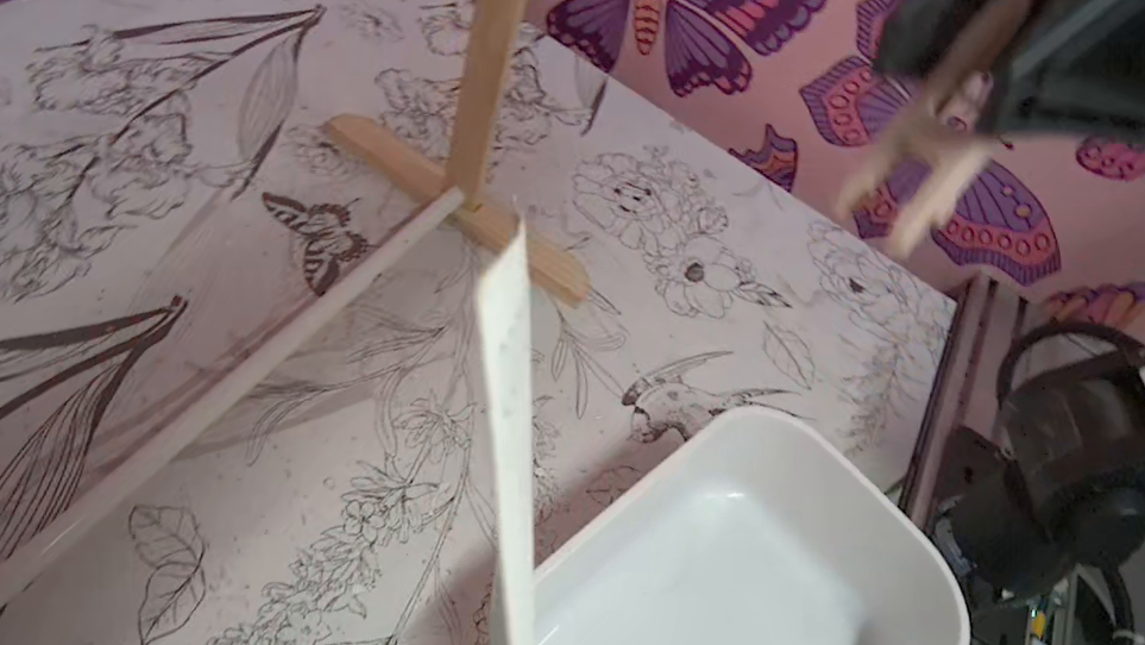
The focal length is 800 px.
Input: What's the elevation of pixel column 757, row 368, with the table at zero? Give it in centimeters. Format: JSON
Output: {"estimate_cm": 0.0}
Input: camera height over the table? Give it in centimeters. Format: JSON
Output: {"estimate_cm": 38.2}
